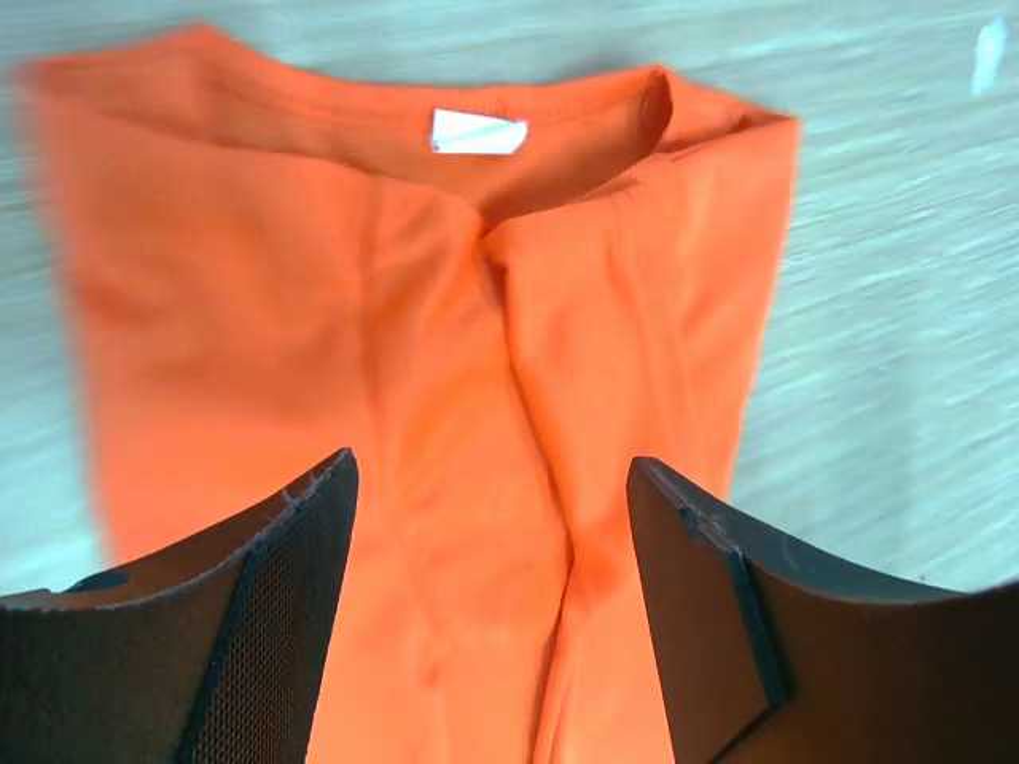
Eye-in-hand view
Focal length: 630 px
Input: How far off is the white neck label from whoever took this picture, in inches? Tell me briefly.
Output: Looks like 7.8 in.
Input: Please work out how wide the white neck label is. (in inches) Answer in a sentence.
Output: I'd put it at 0.5 in.
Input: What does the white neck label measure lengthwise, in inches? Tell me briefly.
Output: Around 1.2 in long.
